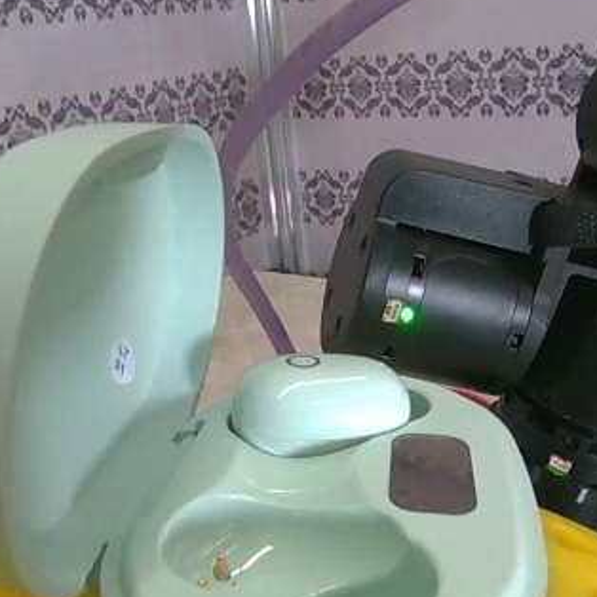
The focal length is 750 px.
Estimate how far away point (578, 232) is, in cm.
21.5
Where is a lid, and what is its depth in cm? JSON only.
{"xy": [69, 350], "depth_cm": 7.1}
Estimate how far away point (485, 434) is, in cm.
8.4
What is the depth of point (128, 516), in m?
0.07
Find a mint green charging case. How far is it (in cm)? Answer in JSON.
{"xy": [356, 577], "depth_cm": 6.6}
